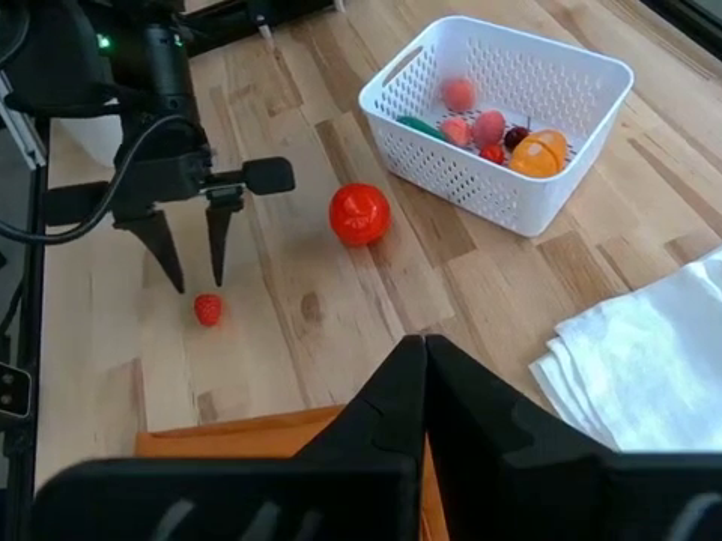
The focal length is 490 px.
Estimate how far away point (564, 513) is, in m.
0.042
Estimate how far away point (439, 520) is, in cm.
31.6
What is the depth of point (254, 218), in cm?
48.8
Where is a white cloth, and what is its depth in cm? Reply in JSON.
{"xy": [701, 365], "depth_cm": 33.4}
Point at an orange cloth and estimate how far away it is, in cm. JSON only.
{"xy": [271, 436], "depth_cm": 35.9}
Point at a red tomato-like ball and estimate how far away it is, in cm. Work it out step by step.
Pixel: (358, 205)
Endpoints: (359, 184), (359, 245)
Size in pixels = 245 - 184 = 61 px
Physical size ~ 5.4 cm
Depth = focal length * physical size / size in pixels = 490 * 5.4 / 61 = 43.4 cm
